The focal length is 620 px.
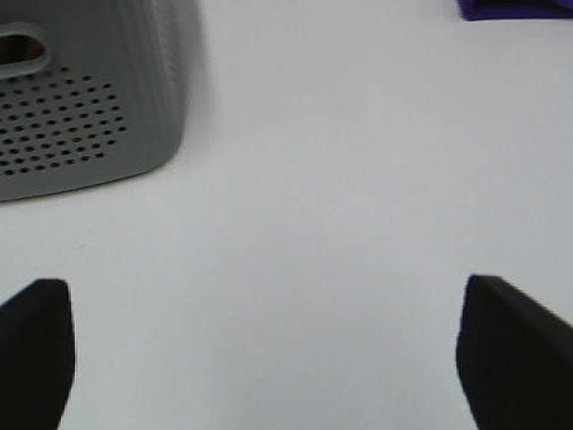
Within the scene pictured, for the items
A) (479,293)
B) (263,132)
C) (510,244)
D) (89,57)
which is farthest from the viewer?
(263,132)

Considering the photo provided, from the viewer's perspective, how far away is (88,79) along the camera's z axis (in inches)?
15.17

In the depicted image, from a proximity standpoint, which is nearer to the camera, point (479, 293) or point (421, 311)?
point (479, 293)

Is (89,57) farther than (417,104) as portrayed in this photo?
No

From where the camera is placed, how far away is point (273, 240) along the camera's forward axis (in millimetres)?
439

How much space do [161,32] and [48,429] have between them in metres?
0.36

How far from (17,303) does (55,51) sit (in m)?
0.29

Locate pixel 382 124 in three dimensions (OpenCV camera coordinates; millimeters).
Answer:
(77, -72, 500)

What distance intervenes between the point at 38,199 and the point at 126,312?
12.5 cm

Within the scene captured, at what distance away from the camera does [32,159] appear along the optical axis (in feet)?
1.41

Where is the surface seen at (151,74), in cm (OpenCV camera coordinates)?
(-9.1, -9.5, 41.3)

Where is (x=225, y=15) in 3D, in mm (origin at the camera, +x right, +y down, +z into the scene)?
(-60, -194, 594)

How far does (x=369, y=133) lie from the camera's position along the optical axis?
19.48 inches

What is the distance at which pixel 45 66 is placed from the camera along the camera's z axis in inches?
14.39

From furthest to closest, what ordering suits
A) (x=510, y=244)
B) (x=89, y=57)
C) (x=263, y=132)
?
(x=263, y=132)
(x=510, y=244)
(x=89, y=57)

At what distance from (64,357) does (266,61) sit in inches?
18.30

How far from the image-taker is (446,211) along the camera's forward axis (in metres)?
0.45

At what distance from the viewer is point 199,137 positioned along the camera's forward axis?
49.9 centimetres

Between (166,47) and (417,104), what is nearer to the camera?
(166,47)

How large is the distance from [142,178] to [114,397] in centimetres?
16.7

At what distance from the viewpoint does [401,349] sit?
1.278 feet

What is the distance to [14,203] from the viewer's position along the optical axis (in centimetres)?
46.6

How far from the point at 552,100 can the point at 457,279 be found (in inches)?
7.59
